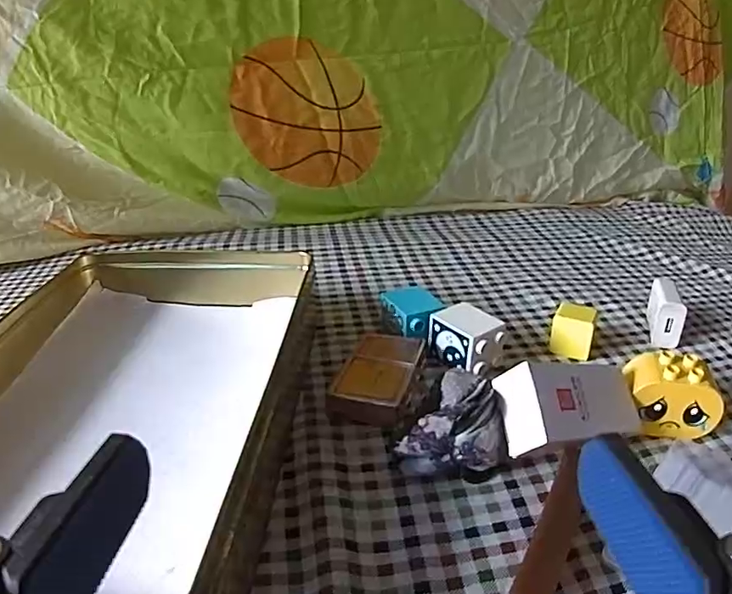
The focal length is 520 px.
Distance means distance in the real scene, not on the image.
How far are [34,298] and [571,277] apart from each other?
447 millimetres

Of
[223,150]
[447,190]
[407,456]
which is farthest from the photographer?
[447,190]

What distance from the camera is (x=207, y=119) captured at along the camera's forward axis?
1.554 ft

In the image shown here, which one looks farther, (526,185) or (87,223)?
(526,185)

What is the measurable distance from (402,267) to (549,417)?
277mm

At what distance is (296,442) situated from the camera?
0.269 m

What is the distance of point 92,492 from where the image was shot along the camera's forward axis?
0.080m

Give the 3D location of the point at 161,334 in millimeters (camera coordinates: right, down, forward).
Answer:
(-149, 28, 358)

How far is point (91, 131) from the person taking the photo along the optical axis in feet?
1.498

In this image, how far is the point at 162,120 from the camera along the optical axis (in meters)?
0.465

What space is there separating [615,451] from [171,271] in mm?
360

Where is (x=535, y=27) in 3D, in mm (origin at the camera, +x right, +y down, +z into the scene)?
(195, -308, 515)

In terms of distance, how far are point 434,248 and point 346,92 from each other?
0.600ft

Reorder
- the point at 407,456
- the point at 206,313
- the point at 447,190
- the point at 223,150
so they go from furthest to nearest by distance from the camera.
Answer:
the point at 447,190 → the point at 223,150 → the point at 206,313 → the point at 407,456

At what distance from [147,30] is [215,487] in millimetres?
417

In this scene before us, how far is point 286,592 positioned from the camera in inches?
7.37

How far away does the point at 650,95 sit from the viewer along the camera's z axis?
0.586 meters

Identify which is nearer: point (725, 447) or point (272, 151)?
point (725, 447)

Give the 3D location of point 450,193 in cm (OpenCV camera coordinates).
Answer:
(9.7, -11.9, 58.4)

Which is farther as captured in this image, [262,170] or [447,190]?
[447,190]

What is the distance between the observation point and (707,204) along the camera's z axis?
665mm

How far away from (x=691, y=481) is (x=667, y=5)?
64.0 centimetres

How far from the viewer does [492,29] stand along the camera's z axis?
50.6 centimetres
